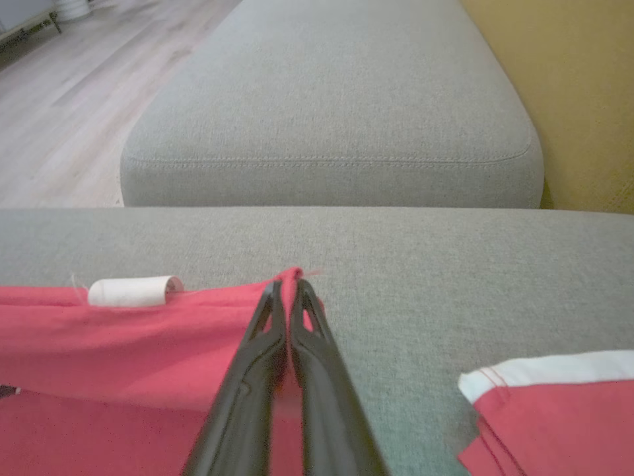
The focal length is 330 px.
distance camera to the yellow backrest located at column 620, row 98 ... 355 millimetres.
pixel column 621, row 457 camera depth ... 109 millimetres.
pixel column 300, row 57 distance from viewpoint ... 508 millimetres.
depth reading for pixel column 568, row 145 ... 424 millimetres.
pixel column 32, row 188 vs pixel column 424, row 346 closest ... Pixel column 424, row 346.
range to pixel column 507, row 96 ... 442 millimetres.
estimated depth of pixel column 372, row 123 ... 395 millimetres.
distance from the yellow backrest located at column 620, row 98 to pixel column 300, row 57 ... 388 millimetres.
